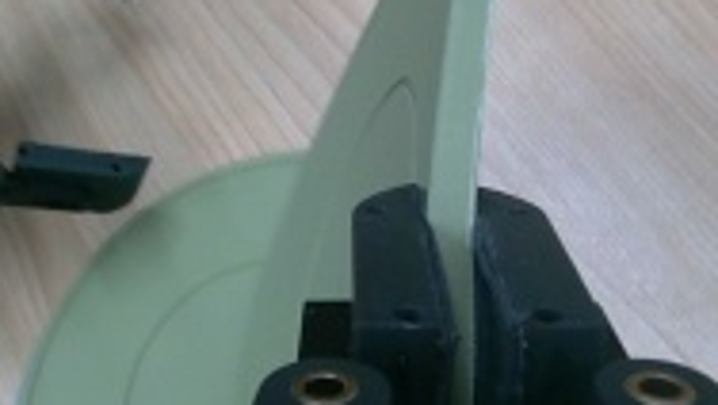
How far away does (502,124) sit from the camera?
0.262m

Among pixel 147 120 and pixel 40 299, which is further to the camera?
pixel 147 120

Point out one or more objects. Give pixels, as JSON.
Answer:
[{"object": "plate", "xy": [410, 116]}]

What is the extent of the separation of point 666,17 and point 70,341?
0.215m

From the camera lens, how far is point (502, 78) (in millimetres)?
270

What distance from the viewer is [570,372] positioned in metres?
0.078

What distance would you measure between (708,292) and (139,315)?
0.547 feet

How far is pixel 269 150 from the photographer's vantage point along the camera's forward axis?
0.940ft

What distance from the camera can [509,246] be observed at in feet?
0.311

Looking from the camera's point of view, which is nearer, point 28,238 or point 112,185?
point 112,185

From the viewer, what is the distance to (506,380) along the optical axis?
8.0 cm

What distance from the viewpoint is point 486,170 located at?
0.842 feet

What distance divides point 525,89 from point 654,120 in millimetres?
41

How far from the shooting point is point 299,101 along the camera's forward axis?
29.3cm

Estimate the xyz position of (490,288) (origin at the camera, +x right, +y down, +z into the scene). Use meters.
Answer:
(0.014, 0.009, 0.089)

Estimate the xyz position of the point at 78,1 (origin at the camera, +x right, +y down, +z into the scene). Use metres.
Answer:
(-0.118, -0.085, 0.351)

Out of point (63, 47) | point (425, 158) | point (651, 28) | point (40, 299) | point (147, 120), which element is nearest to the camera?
point (425, 158)

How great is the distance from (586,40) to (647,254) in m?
0.076
